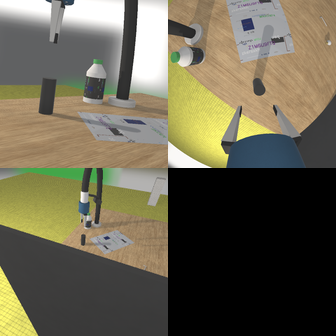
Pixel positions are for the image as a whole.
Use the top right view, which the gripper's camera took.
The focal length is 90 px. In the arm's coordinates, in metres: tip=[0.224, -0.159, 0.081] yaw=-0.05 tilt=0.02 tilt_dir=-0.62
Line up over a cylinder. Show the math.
Cylinder: at (258, 87)
Going straight down, the gripper lands at: (255, 91)
Error right in the picture ≈ 0.010 m
Error up in the picture ≈ 0.012 m
Picture right, in the arm's axes = (cos(yaw), sin(yaw)) = (cos(-0.05), sin(-0.05)) = (0.999, -0.050)
Picture up, in the arm's axes = (-sin(yaw), cos(yaw)) = (0.050, 0.999)
Move = error right * picture right + error up * picture up = 0.010 * (0.999, -0.050) + 0.012 * (0.050, 0.999) = (0.011, 0.011) m
New position = tip + move = (0.224, -0.159) + (0.011, 0.011) = (0.235, -0.148) m
Length of the move = sqrt(0.011^2 + 0.011^2) = 0.016 m
Already lined up (within 0.02 m)? 0.016 < 0.02, so yes
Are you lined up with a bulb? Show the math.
Bulb: at (328, 42)
Going straight down, the gripper lands at: (255, 91)
Error right in the picture ≈ 0.353 m
Error up in the picture ≈ 0.193 m
Picture right, in the arm's axes = (cos(yaw), sin(yaw)) = (cos(-0.05), sin(-0.05)) = (0.999, -0.050)
Picture up, in the arm's axes = (-sin(yaw), cos(yaw)) = (0.050, 0.999)
Move = error right * picture right + error up * picture up = 0.353 * (0.999, -0.050) + 0.193 * (0.050, 0.999) = (0.362, 0.175) m
New position = tip + move = (0.224, -0.159) + (0.362, 0.175) = (0.586, 0.016) m
Length of the move = sqrt(0.362^2 + 0.175^2) = 0.402 m
Lined up (within 0.02 m)? 0.402 >= 0.02, so no
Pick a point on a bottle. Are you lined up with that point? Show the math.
Bottle: at (188, 56)
Going straight down, the gripper lands at: (255, 91)
Error right in the picture ≈ -0.186 m
Error up in the picture ≈ 0.113 m
Picture right, in the arm's axes = (cos(yaw), sin(yaw)) = (cos(-0.05), sin(-0.05)) = (0.999, -0.050)
Picture up, in the arm's axes = (-sin(yaw), cos(yaw)) = (0.050, 0.999)
Move = error right * picture right + error up * picture up = -0.186 * (0.999, -0.050) + 0.113 * (0.050, 0.999) = (-0.180, 0.122) m
New position = tip + move = (0.224, -0.159) + (-0.180, 0.122) = (0.044, -0.037) m
Length of the move = sqrt((-0.180)^2 + 0.122^2) = 0.217 m
Lined up (within 0.02 m)? 0.217 >= 0.02, so no
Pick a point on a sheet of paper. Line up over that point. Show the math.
Sheet of paper: at (260, 29)
Going straight down, the gripper lands at: (255, 91)
Error right in the picture ≈ 0.025 m
Error up in the picture ≈ 0.200 m
Picture right, in the arm's axes = (cos(yaw), sin(yaw)) = (cos(-0.05), sin(-0.05)) = (0.999, -0.050)
Picture up, in the arm's axes = (-sin(yaw), cos(yaw)) = (0.050, 0.999)
Move = error right * picture right + error up * picture up = 0.025 * (0.999, -0.050) + 0.200 * (0.050, 0.999) = (0.035, 0.199) m
New position = tip + move = (0.224, -0.159) + (0.035, 0.199) = (0.259, 0.040) m
Length of the move = sqrt(0.035^2 + 0.199^2) = 0.202 m
Already lined up (within 0.02 m)? 0.202 >= 0.02, so no
